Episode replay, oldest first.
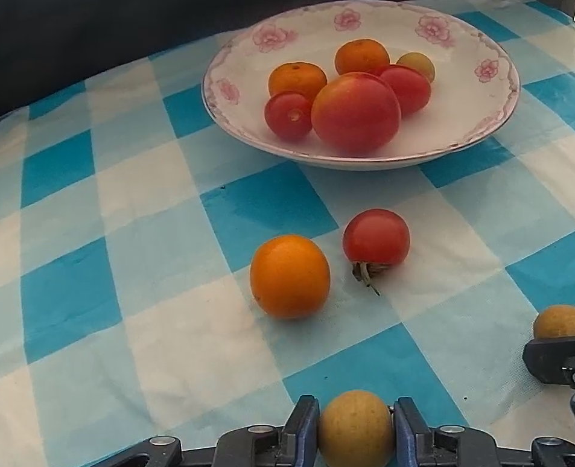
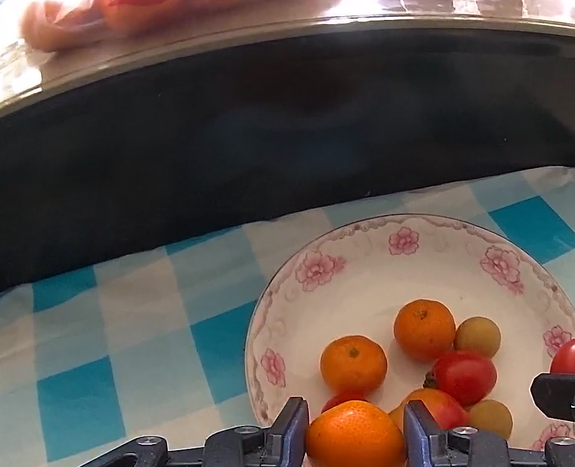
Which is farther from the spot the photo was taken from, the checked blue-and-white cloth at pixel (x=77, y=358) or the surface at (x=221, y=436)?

The checked blue-and-white cloth at pixel (x=77, y=358).

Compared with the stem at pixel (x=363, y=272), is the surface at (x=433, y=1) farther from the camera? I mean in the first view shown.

Yes.

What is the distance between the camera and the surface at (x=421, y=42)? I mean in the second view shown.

22.7 cm.

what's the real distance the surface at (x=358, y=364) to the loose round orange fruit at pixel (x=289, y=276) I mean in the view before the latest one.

4.4 cm.

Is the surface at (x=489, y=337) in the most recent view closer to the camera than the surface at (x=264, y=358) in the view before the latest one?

No.

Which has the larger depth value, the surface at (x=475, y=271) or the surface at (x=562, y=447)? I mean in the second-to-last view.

The surface at (x=475, y=271).

